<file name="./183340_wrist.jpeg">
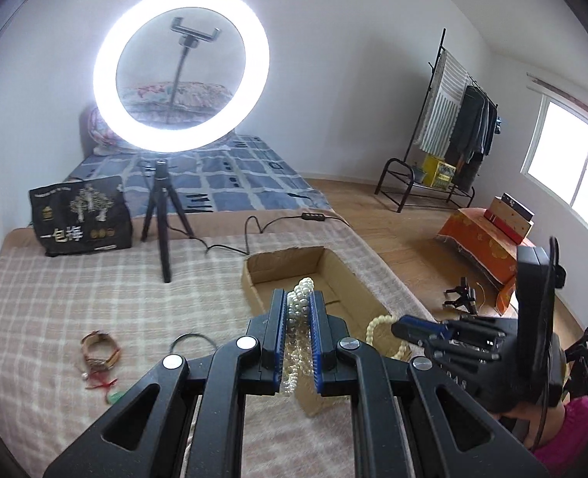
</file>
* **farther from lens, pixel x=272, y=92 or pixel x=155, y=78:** Pixel x=272, y=92
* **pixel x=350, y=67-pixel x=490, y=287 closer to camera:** Pixel x=490, y=287
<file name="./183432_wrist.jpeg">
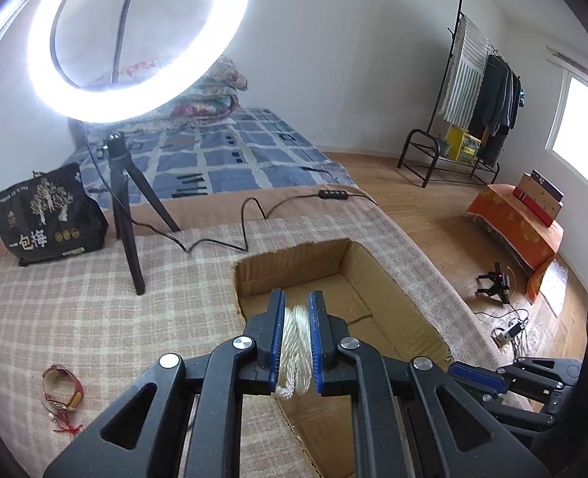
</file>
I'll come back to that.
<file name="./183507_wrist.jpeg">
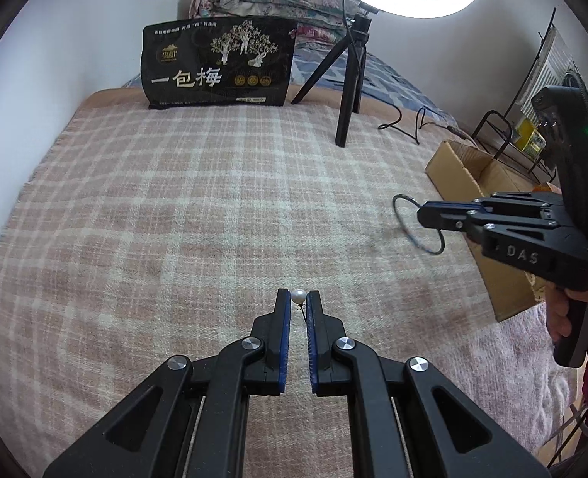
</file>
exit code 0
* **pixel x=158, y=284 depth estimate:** 0.16 m
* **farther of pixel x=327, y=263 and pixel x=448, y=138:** Pixel x=448, y=138
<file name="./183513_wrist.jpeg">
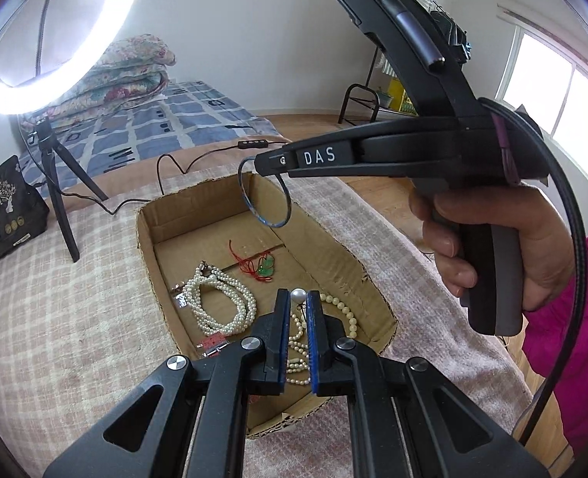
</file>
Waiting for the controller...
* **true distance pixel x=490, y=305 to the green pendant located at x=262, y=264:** 0.23 m
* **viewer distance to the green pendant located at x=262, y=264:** 0.28 m
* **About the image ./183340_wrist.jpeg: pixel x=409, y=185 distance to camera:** 1.68 m
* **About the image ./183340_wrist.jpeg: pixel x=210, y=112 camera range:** 0.31 m
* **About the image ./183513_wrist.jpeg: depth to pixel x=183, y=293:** 0.22 m
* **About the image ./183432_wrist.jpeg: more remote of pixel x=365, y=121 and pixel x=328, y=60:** Pixel x=365, y=121
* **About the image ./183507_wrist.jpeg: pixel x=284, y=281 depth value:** 0.18 m
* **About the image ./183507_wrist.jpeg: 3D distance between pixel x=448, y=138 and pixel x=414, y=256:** 0.42 m
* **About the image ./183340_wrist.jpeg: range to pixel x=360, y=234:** 1.35 m
